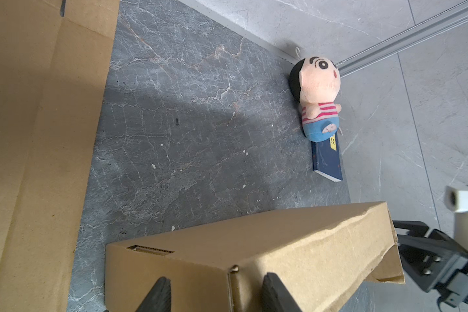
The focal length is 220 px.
Q: How far sideways, vertically and forward or back is the cardboard near x=7, y=68 from the tool tip?
1: right 16 centimetres / up 7 centimetres / forward 13 centimetres
2: left 16 centimetres / down 7 centimetres / forward 13 centimetres
3: right 16 centimetres / down 7 centimetres / forward 13 centimetres
4: left 16 centimetres / up 7 centimetres / forward 13 centimetres
A: 4
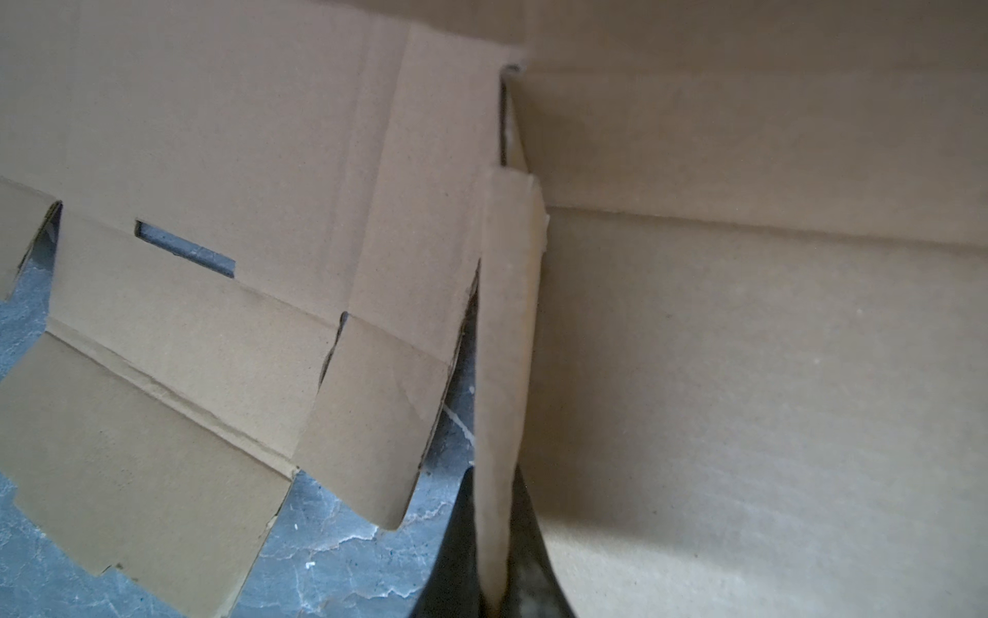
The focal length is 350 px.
Q: How far sideways, vertically and forward or back is the cardboard near x=286, y=132 from the tool tip?
1: left 7 centimetres / up 8 centimetres / forward 7 centimetres
2: right 7 centimetres / down 8 centimetres / forward 7 centimetres
3: left 7 centimetres / down 8 centimetres / forward 7 centimetres
4: right 7 centimetres / up 8 centimetres / forward 7 centimetres
A: 1
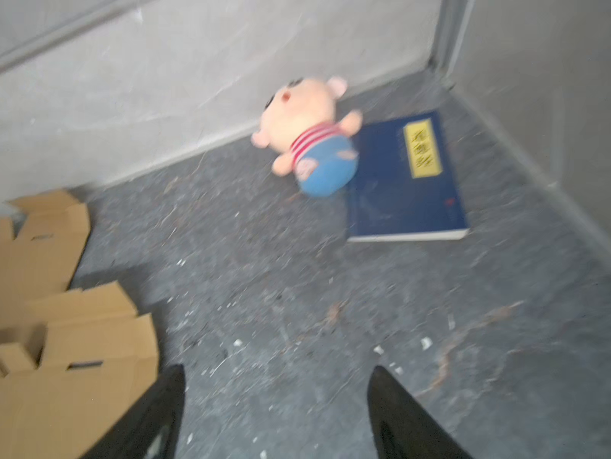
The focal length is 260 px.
Q: How far sideways, vertically and forward or back is the plush doll from the tool tip?
1: left 4 centimetres / down 4 centimetres / forward 30 centimetres
2: right 4 centimetres / up 4 centimetres / forward 30 centimetres
3: right 4 centimetres / down 4 centimetres / forward 30 centimetres
4: left 4 centimetres / up 4 centimetres / forward 30 centimetres
A: 2
